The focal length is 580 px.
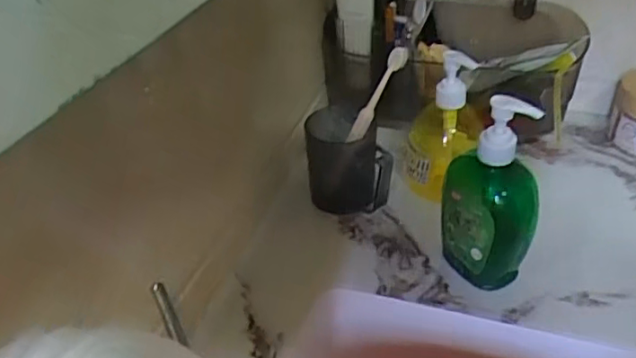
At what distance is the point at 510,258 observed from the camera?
1.759ft

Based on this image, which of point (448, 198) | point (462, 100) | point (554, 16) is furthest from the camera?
point (554, 16)

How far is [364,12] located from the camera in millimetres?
721

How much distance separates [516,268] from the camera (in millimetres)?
557

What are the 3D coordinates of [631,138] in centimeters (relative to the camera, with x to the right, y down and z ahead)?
(38.0, -5.0, 70.5)

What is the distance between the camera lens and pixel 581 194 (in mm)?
663

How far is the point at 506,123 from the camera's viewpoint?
477mm

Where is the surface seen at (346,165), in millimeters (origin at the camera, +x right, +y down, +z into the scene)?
(30, -14, 625)

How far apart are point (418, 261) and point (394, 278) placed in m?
0.035

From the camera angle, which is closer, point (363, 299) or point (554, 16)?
point (363, 299)

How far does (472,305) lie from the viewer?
0.548 metres

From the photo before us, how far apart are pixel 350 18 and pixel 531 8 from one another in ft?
0.746

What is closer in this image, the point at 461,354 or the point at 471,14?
the point at 461,354

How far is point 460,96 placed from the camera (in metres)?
0.597

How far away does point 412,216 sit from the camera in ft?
2.228

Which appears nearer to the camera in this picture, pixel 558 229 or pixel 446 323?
pixel 446 323

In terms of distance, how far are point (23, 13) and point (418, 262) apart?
0.826 metres

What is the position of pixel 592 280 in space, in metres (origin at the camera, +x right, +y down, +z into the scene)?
(0.262, 0.096, 0.554)

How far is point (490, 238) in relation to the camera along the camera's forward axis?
516mm

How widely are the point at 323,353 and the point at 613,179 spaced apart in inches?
15.42

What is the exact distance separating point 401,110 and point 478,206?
340mm

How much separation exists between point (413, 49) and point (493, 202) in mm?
288

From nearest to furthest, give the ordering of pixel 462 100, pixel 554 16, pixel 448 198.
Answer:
1. pixel 448 198
2. pixel 462 100
3. pixel 554 16
